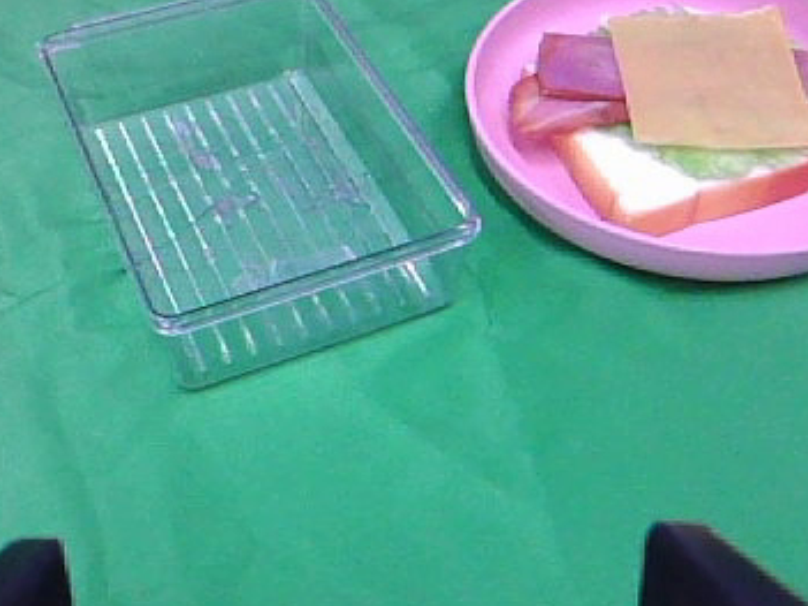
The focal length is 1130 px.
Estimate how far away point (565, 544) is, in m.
0.403
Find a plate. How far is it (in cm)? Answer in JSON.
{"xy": [804, 233], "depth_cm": 49.6}
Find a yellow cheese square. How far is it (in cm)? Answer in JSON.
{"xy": [712, 79], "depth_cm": 52.0}
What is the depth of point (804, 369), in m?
0.453
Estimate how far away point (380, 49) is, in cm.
59.1
